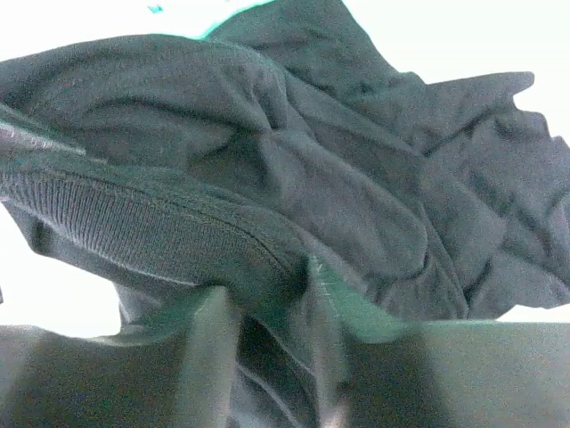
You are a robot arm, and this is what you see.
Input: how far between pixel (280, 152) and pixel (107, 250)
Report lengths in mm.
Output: 108 mm.
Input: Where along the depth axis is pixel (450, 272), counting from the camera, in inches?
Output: 9.2 in.
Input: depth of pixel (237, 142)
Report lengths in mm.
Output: 181 mm.
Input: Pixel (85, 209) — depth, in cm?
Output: 9.8 cm.
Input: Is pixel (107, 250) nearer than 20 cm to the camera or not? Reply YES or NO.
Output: YES.
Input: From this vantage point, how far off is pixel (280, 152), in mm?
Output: 189 mm.
